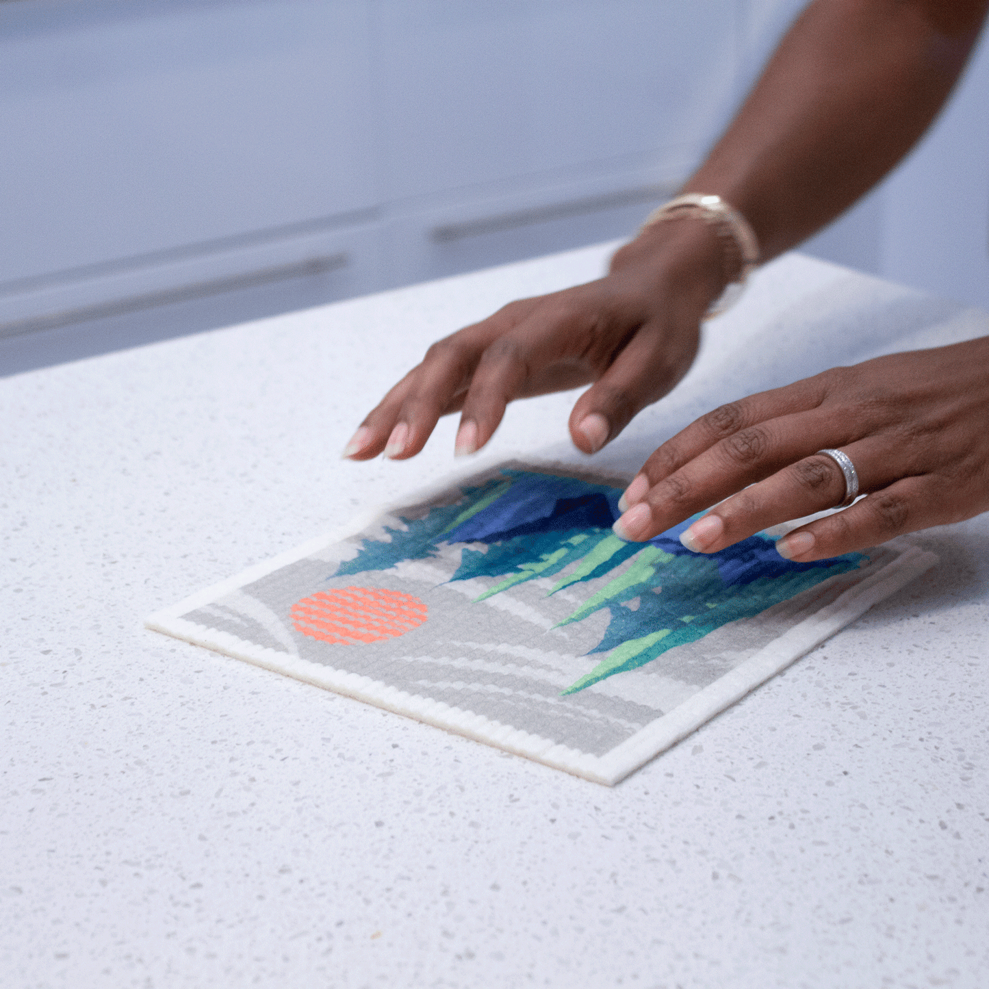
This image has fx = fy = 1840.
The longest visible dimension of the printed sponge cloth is 241 millimeters.
